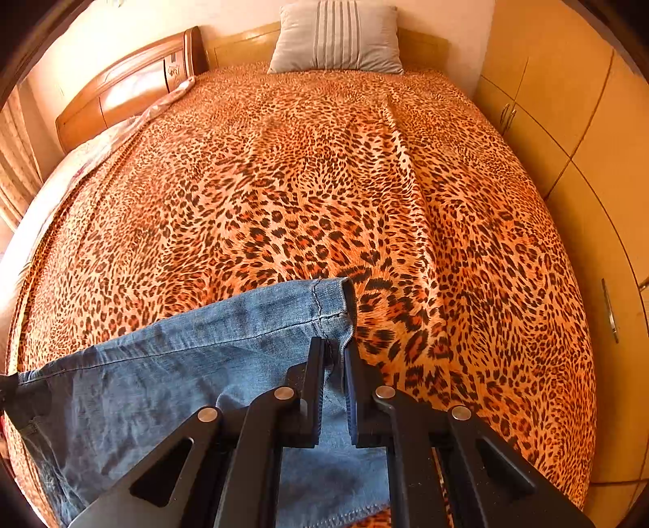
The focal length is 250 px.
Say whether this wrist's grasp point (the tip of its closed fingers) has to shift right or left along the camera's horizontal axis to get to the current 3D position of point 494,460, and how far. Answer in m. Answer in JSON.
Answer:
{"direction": "right", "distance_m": 0.043}

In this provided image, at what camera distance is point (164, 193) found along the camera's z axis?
325 mm

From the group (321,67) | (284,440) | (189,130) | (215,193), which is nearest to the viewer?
(284,440)

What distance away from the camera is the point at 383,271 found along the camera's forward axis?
254mm

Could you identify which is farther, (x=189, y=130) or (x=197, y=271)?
(x=189, y=130)

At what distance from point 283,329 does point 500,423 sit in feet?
0.734

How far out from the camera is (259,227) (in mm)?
285

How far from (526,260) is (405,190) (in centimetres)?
19.6

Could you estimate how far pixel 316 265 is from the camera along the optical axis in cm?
25.8

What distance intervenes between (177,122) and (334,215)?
556 mm

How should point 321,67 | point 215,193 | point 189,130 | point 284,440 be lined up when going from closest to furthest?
point 284,440 < point 215,193 < point 189,130 < point 321,67

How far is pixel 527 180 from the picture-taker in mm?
363

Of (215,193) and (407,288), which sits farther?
(215,193)

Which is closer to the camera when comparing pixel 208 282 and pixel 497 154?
pixel 208 282

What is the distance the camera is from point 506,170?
0.370 m

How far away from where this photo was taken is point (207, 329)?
138 mm

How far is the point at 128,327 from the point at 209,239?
5.98 inches

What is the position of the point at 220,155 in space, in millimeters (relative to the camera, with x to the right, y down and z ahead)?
(-192, -212, 369)

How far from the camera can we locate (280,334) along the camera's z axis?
0.136m

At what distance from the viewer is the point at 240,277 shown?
0.834 ft

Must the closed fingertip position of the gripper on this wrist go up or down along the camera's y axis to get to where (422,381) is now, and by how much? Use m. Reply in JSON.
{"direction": "down", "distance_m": 0.057}

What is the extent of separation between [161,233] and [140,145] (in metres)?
0.406

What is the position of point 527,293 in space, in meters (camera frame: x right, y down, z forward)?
(0.245, 0.020, 0.239)

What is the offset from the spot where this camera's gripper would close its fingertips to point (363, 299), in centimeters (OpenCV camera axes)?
(3.1, -1.5, 11.1)

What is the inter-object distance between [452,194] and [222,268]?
31.9cm

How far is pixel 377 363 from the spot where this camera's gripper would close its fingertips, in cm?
9.8

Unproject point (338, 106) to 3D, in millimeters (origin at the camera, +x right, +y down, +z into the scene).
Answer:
(17, -375, 457)
